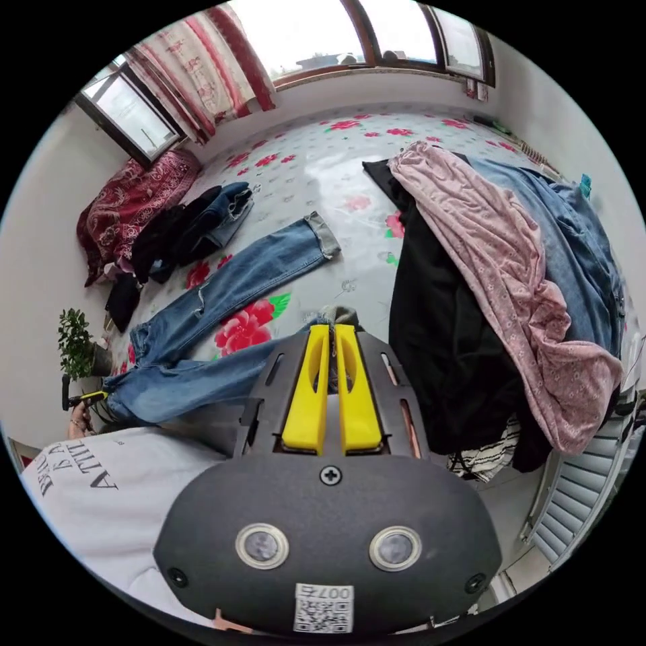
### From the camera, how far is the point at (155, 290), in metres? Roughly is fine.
0.68 m.

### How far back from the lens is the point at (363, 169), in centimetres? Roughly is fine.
52 cm.

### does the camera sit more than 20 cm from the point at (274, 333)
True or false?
True.

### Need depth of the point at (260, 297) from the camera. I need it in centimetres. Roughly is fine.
46 cm.

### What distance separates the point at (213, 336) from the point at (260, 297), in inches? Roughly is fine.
7 in.

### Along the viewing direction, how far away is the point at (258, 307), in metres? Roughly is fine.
0.46 m.

